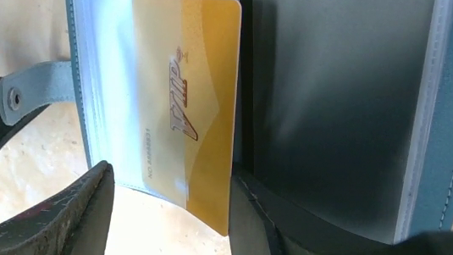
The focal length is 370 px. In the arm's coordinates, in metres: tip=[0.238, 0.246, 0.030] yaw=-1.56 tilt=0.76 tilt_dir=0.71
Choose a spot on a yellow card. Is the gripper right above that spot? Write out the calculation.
Yellow card: at (185, 25)
Spot straight below the gripper: (171, 165)
Gap right in the picture ≈ 0.008 m
Gap up in the picture ≈ 0.057 m
Picture right, in the arm's axes = (cos(yaw), sin(yaw)) = (cos(-1.56), sin(-1.56)) = (0.011, -1.000)
Picture up, in the arm's axes = (-sin(yaw), cos(yaw)) = (1.000, 0.011)
Move = gap right × picture right + gap up × picture up = 0.008 × (0.011, -1.000) + 0.057 × (1.000, 0.011) = (0.057, -0.007) m
New position = tip + move = (0.238, 0.246) + (0.057, -0.007) = (0.295, 0.239) m
Distance to move = √(0.057² + (-0.007)²) = 0.057 m
Lined up (within 0.02 m)? 0.057 ≥ 0.02, so no
